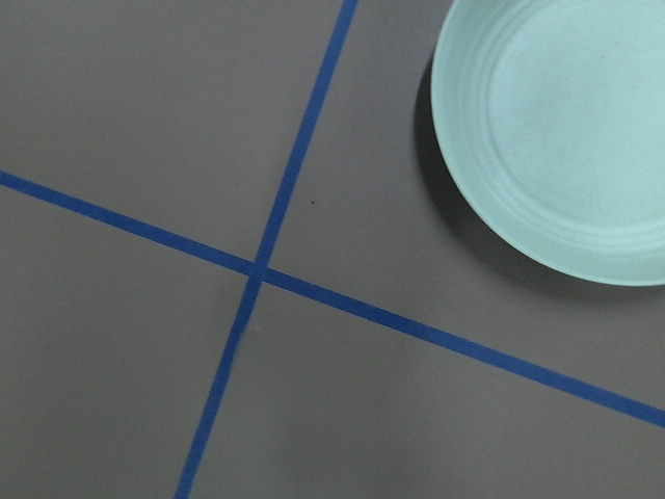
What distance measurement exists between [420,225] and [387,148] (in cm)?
5.7

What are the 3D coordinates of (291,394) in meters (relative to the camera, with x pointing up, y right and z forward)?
(-0.101, -0.028, 0.330)

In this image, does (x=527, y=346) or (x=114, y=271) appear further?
(x=114, y=271)

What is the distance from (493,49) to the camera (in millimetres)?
306

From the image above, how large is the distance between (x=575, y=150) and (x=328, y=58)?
17.4 cm

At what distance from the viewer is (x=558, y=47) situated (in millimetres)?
309

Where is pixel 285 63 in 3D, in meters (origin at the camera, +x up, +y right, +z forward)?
(0.129, -0.033, 0.335)

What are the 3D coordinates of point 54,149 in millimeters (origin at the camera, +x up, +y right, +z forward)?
(73, -205, 352)

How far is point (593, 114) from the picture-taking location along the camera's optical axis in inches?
12.06

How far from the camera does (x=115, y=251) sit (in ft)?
1.131

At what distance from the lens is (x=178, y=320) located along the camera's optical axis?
1.111 feet

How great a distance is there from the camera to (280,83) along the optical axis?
335mm

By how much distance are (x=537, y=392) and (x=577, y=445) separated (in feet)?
0.136

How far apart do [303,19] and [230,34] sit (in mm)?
54

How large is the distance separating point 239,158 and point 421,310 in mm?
164

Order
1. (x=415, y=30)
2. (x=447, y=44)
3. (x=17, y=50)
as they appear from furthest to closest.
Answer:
(x=17, y=50) > (x=415, y=30) > (x=447, y=44)

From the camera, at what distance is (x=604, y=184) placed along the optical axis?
30.5 cm

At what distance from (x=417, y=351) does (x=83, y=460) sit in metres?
0.251

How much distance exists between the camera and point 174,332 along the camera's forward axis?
33.9 centimetres

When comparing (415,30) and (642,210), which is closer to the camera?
(642,210)

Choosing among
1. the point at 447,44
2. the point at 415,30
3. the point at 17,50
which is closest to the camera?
the point at 447,44

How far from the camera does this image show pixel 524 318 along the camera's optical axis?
31.5 centimetres

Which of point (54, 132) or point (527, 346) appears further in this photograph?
point (54, 132)
